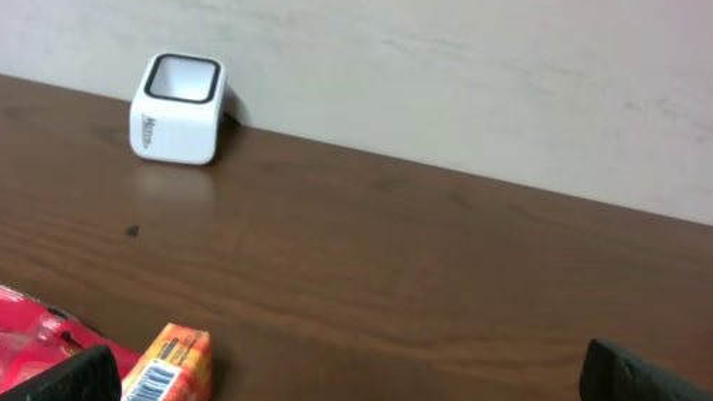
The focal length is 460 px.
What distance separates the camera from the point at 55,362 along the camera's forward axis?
0.219 meters

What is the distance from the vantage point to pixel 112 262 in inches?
13.48

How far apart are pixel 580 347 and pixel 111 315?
0.345 meters

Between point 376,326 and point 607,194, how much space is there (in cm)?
40.7

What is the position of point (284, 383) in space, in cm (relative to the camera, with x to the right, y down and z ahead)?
(-4.5, 11.4, 28.0)

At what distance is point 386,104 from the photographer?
568 mm

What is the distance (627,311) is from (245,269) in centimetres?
33.3

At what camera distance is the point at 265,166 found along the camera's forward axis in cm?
52.1

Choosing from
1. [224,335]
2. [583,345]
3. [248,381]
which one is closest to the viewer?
[248,381]

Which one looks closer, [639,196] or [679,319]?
[679,319]

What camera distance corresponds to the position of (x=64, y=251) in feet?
1.127

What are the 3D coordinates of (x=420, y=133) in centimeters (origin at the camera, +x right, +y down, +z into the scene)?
(7.9, -8.3, 58.1)

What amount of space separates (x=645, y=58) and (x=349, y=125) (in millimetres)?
338

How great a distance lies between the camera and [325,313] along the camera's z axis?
0.337 metres

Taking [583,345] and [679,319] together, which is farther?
[679,319]

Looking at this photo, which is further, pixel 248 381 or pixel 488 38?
pixel 488 38

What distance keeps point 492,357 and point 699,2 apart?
1.418 ft

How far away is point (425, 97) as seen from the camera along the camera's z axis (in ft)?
1.833

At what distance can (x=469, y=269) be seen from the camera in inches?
16.49

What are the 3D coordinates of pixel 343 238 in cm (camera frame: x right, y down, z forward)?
(-1.2, 3.6, 42.6)

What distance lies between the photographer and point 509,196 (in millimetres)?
568

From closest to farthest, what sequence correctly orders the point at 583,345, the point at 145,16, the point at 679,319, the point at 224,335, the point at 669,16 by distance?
the point at 224,335, the point at 583,345, the point at 679,319, the point at 669,16, the point at 145,16
